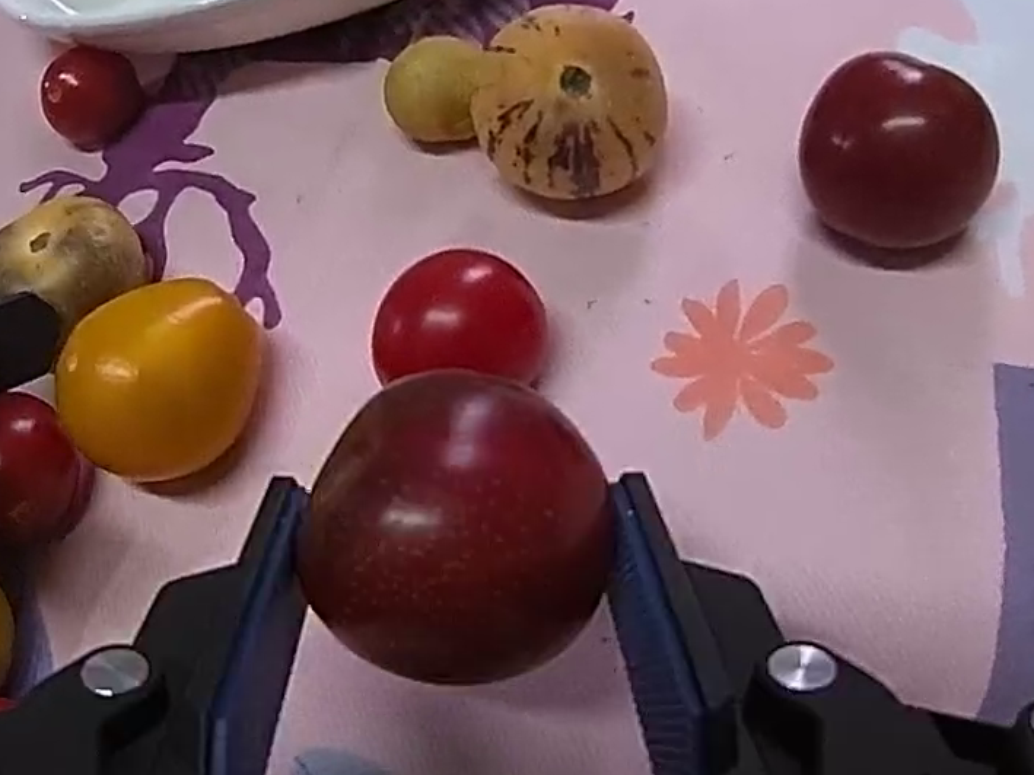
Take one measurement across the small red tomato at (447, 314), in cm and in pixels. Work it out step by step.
Real span ≈ 3.0 cm
Opposite edges: (377, 314), (546, 316)
Span in pixels = sqrt((546 - 377)^2 + (316 - 314)^2) = 169 px
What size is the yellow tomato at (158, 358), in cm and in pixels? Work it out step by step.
Real span ≈ 3.8 cm
Opposite edges: (158, 283), (158, 480)
Span in pixels = 480 - 283 = 197 px
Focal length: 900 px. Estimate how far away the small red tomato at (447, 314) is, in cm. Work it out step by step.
Distance from the camera = focal length * real span / span in pixels = 900 * 3.0 / 169 = 16.0 cm
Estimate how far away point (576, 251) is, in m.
0.188
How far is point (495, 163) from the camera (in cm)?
18.9
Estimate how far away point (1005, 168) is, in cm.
17.1
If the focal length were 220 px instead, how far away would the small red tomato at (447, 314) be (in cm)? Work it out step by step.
Distance from the camera = focal length * real span / span in pixels = 220 * 3.0 / 169 = 3.9 cm
